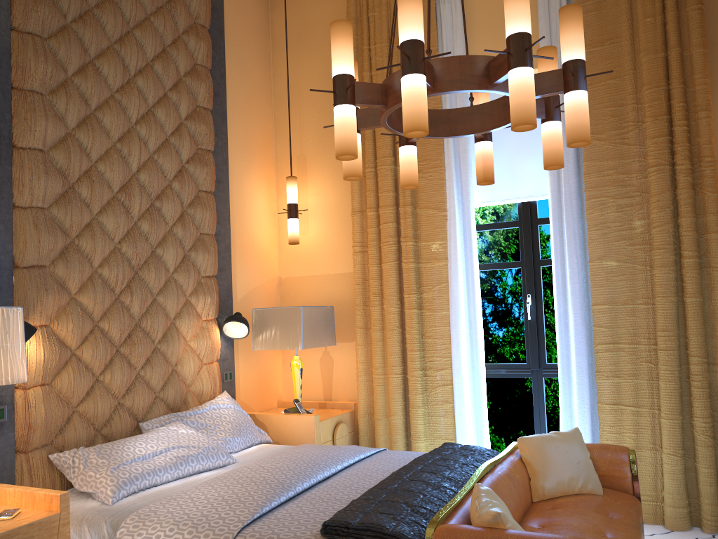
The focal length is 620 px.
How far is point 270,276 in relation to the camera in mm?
5054

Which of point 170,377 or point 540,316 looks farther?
point 540,316

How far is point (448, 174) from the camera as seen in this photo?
4.41 m

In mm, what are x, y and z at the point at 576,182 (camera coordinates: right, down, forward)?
(1411, -653, 4043)

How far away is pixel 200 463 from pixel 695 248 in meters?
3.07

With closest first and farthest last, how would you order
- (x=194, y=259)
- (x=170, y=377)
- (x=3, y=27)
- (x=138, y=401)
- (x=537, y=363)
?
1. (x=3, y=27)
2. (x=138, y=401)
3. (x=170, y=377)
4. (x=194, y=259)
5. (x=537, y=363)

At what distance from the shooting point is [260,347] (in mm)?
4383

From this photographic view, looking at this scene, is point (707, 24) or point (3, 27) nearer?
point (3, 27)

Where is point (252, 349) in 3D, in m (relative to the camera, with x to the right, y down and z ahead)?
(-0.75, 0.48, 4.41)

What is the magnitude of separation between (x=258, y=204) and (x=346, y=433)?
1.91 meters

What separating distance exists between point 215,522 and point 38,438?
113cm

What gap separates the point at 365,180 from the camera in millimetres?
4690

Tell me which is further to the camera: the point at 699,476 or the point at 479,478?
the point at 699,476

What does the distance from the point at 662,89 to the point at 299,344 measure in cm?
280

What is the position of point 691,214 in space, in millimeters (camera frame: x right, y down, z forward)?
(1965, -402, 3672)

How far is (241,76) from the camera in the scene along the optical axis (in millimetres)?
4862

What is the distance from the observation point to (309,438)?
4190 millimetres

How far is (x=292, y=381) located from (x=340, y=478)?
6.90ft

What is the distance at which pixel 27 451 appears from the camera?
298 cm

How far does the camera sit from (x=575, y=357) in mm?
3973

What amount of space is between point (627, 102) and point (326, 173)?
2.25 meters

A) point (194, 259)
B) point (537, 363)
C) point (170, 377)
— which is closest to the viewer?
point (170, 377)

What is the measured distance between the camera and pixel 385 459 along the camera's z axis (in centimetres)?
341
